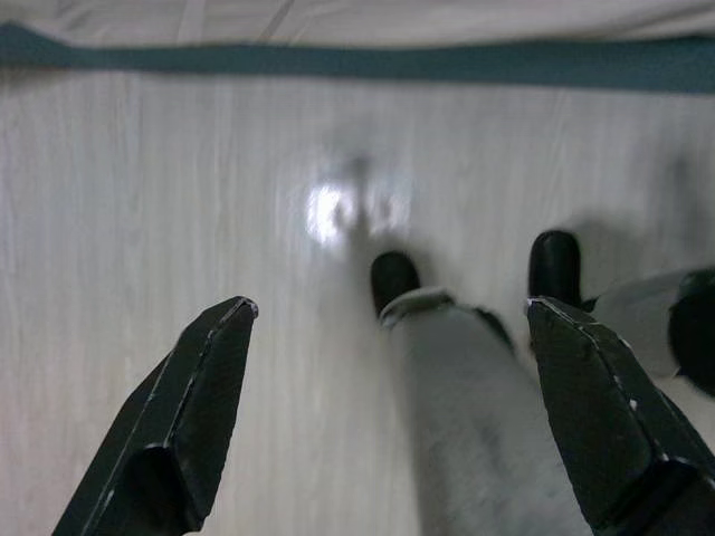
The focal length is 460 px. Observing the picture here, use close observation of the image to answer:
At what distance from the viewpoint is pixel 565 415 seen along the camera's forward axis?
9.1 cm

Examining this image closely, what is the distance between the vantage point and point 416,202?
24.36 inches

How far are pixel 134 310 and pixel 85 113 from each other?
0.275 metres

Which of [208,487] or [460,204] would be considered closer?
[208,487]

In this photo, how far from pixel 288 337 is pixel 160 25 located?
41.7 centimetres

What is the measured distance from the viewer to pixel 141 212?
61.8 centimetres

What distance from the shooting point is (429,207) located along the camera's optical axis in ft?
2.032

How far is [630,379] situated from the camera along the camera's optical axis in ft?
0.249

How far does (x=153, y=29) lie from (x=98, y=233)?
0.359 metres

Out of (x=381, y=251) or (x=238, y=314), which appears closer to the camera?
(x=238, y=314)

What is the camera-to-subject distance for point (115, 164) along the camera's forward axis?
0.610m

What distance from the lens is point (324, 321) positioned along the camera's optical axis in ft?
2.108

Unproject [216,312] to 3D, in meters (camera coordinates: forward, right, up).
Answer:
(0.093, -0.030, -0.010)

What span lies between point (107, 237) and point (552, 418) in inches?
25.98

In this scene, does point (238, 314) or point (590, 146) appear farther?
point (590, 146)

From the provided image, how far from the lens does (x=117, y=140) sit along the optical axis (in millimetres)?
606

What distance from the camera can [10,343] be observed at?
2.105ft

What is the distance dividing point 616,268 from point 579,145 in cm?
18.1

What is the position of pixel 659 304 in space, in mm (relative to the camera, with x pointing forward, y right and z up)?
(351, 233, -30)

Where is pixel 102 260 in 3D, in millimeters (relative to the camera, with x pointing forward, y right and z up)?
(627, -362, 7)

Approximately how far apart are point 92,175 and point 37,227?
0.352 feet
